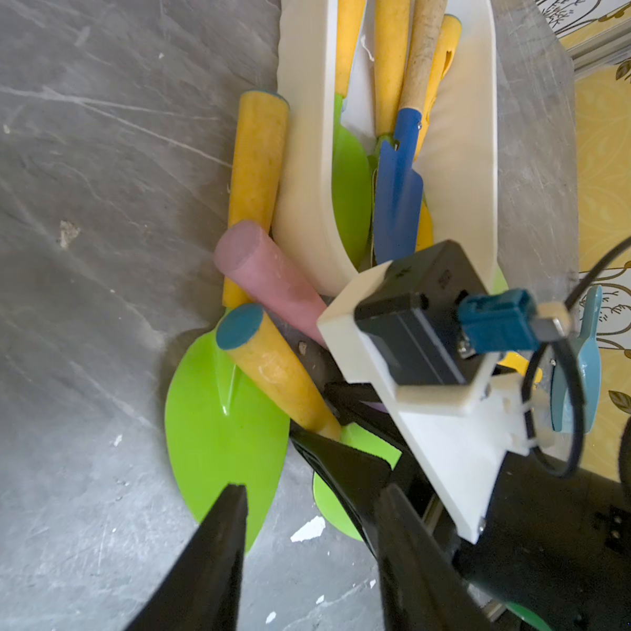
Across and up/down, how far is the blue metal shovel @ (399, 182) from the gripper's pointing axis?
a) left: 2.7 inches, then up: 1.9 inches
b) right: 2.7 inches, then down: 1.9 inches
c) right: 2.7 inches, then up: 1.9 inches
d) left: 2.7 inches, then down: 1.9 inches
c) right: 2.7 inches, then up: 1.9 inches
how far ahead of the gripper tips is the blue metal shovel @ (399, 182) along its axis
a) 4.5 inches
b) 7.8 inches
b) 7.8 inches
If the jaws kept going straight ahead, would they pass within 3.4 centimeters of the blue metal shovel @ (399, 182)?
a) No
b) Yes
a) No
